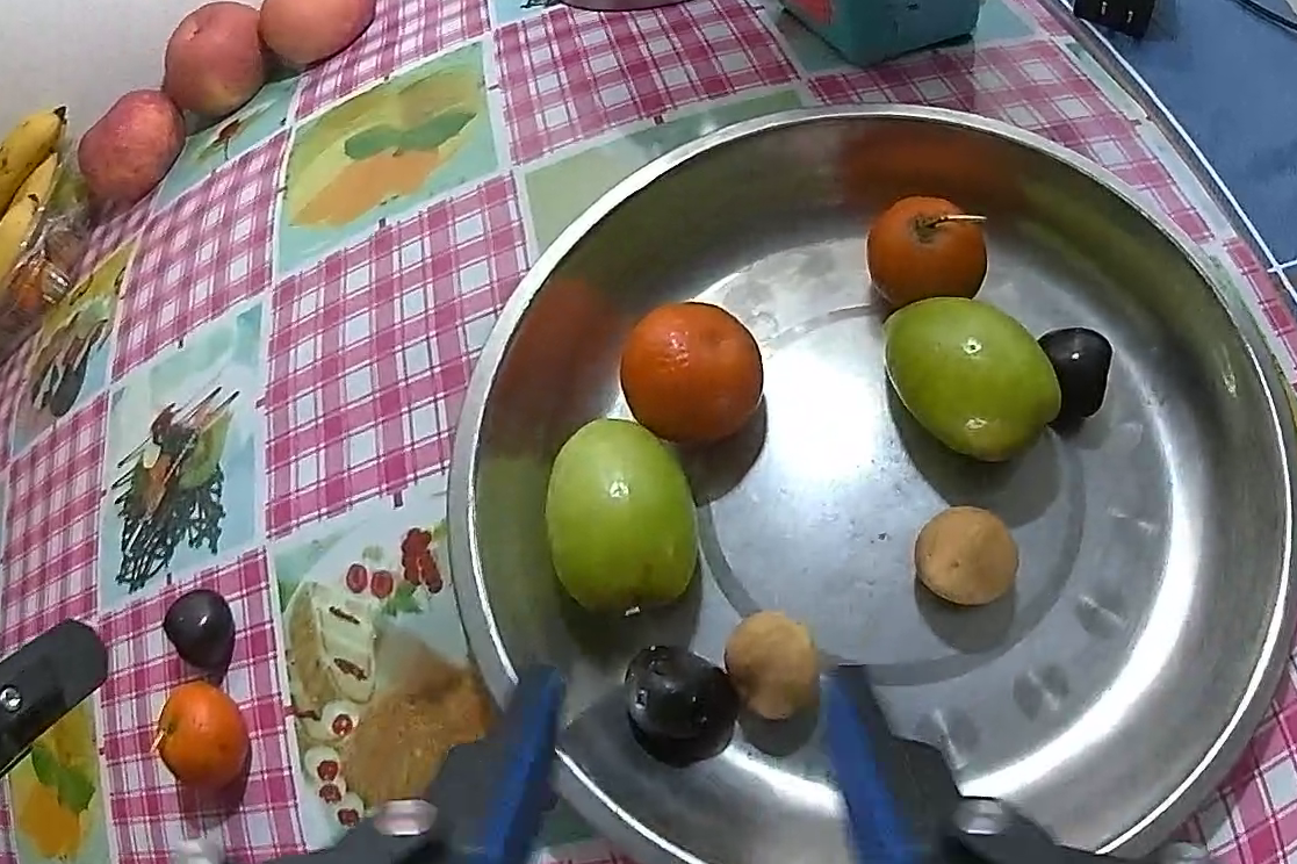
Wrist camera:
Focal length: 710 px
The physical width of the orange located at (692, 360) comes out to 1.5 inches.
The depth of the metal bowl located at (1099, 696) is 6.4 inches.
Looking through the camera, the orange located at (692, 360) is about 7.1 inches away.
